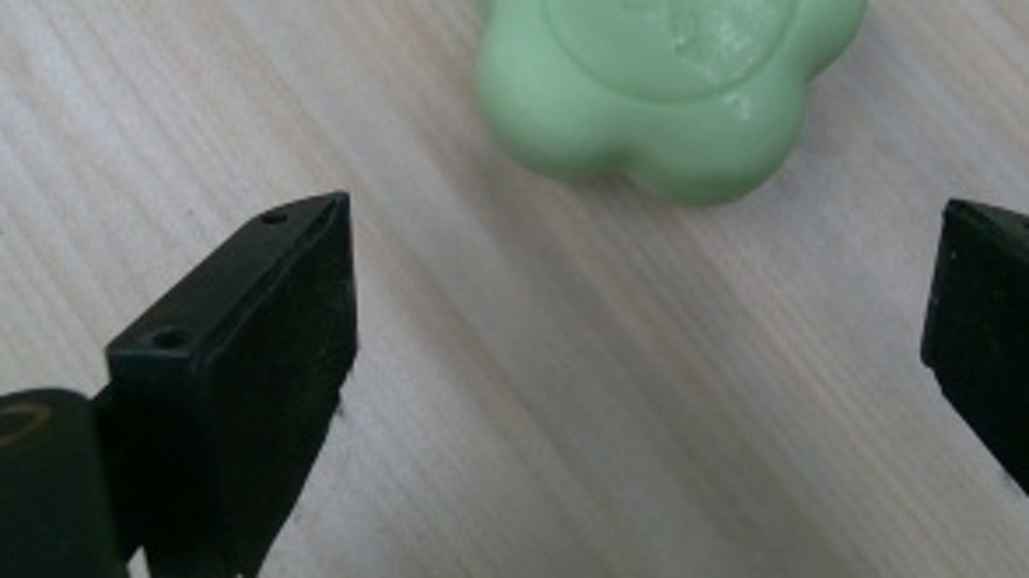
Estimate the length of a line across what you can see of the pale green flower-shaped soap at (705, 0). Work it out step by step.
Actual size ≈ 6.1 cm
Edge pixels: (477, 0), (866, 0)
Apparent size = 866 - 477 = 389 px
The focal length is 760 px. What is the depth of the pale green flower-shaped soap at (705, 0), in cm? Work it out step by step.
Distance = focal length × actual size / apparent size = 760 × 6.1 / 389 = 11.9 cm
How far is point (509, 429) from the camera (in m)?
0.141
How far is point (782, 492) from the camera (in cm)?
14.3
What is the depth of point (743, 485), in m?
0.143
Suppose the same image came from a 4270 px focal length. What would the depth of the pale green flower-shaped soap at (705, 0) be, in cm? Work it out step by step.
Distance = focal length × actual size / apparent size = 4270 × 6.1 / 389 = 67.0 cm
